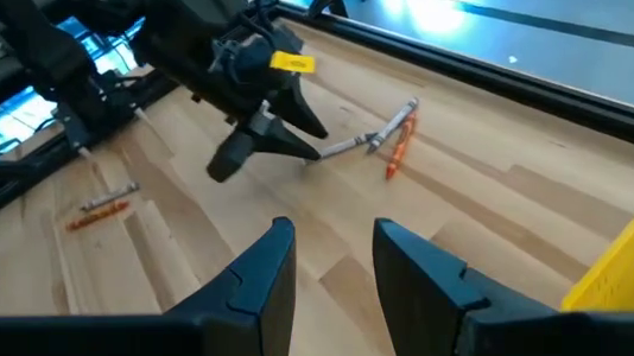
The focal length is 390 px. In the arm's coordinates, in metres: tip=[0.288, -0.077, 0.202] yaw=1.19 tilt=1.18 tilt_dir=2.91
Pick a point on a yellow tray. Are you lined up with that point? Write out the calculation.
Yellow tray: at (626, 283)
Going straight down, the gripper lands: below the image
Offset right in the image ≈ 0.141 m
Offset up in the image ≈ 0.061 m
Image right, in the arm's axes = (cos(yaw), sin(yaw)) = (cos(1.19), sin(1.19)) = (0.372, 0.928)
Image up, in the arm's axes = (-sin(yaw), cos(yaw)) = (-0.928, 0.372)
Move = offset right × image right + offset up × image up = 0.141 × (0.372, 0.928) + 0.061 × (-0.928, 0.372) = (-0.004, 0.154) m
New position = tip + move = (0.288, -0.077) + (-0.004, 0.154) = (0.284, 0.077) m
Length of the move = √((-0.004)² + 0.154²) = 0.154 m
Lined up (within 0.02 m)? 0.154 ≥ 0.02, so no
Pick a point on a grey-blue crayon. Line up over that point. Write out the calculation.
Grey-blue crayon: at (392, 126)
Going straight down, the gripper lands: below the image
Offset right in the image ≈ 0.021 m
Offset up in the image ≈ 0.274 m
Image right, in the arm's axes = (cos(yaw), sin(yaw)) = (cos(1.19), sin(1.19)) = (0.372, 0.928)
Image up, in the arm's axes = (-sin(yaw), cos(yaw)) = (-0.928, 0.372)
Move = offset right × image right + offset up × image up = 0.021 × (0.372, 0.928) + 0.274 × (-0.928, 0.372) = (-0.246, 0.121) m
New position = tip + move = (0.288, -0.077) + (-0.246, 0.121) = (0.042, 0.044) m
Length of the move = √((-0.246)² + 0.121²) = 0.274 m
Lined up before moving (within 0.02 m)? 0.274 ≥ 0.02, so no
